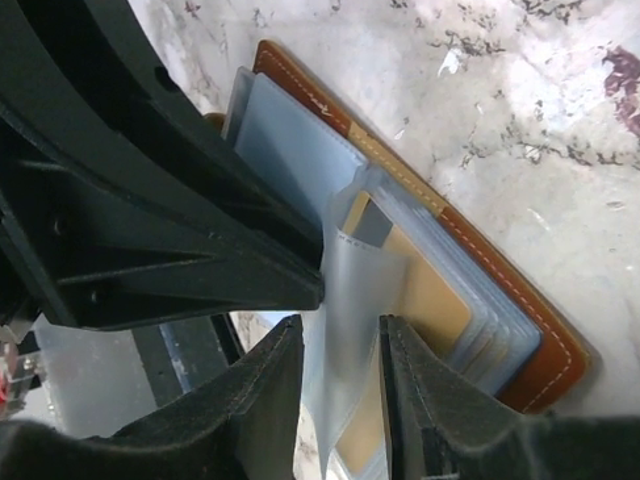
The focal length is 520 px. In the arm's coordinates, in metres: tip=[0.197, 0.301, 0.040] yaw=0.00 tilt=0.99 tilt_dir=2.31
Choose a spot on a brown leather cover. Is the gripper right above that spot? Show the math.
Brown leather cover: pixel (560, 362)
Spot straight below the gripper: (380, 316)
Error right in the image ≈ 0.053 m
Error up in the image ≈ -0.003 m
Image right, in the arm's axes = (cos(yaw), sin(yaw)) = (cos(0.00), sin(0.00)) = (1.000, 0.000)
Image up, in the arm's axes = (-sin(yaw), cos(yaw)) = (0.000, 1.000)
Move = error right · image right + error up · image up = 0.053 · (1.000, 0.000) + (-0.003) · (0.000, 1.000) = (0.053, -0.003) m
Goal = tip + move = (0.197, 0.301) + (0.053, -0.003) = (0.250, 0.298) m
Length of the move = √(0.053² + (-0.003)²) = 0.053 m
Lined up (within 0.02 m)? 0.053 ≥ 0.02, so no
